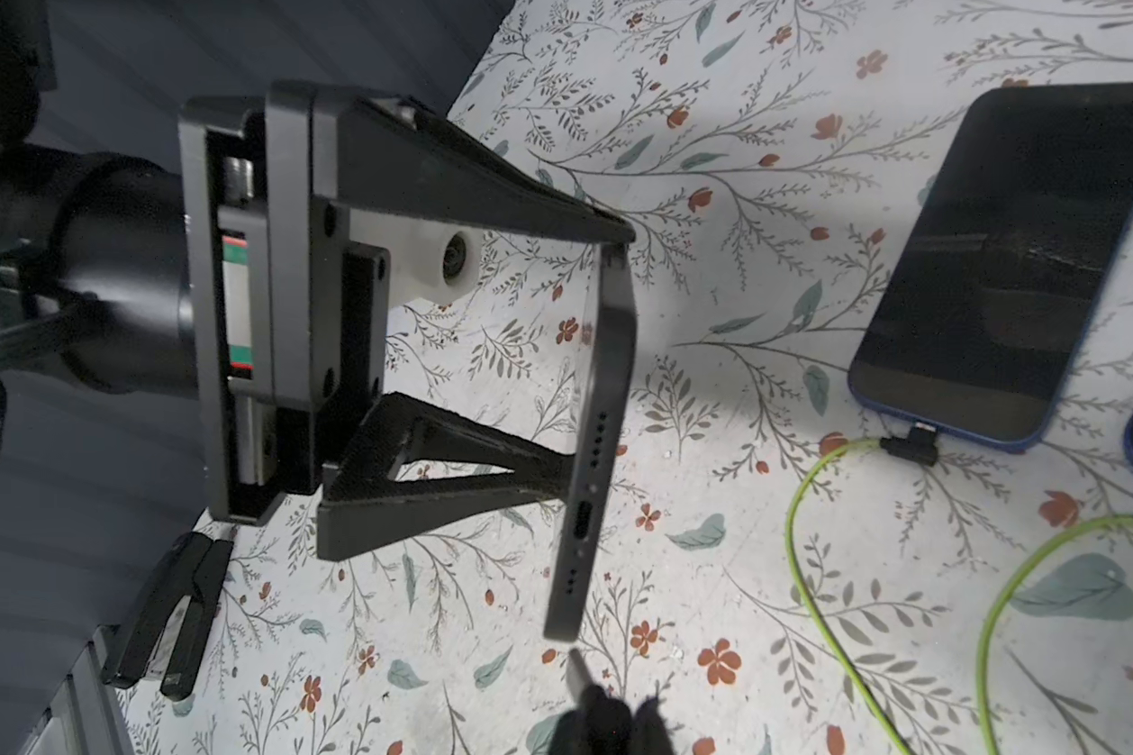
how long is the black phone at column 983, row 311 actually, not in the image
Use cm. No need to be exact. Somewhere around 15 cm.
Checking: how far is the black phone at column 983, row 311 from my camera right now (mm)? It's about 233 mm away.
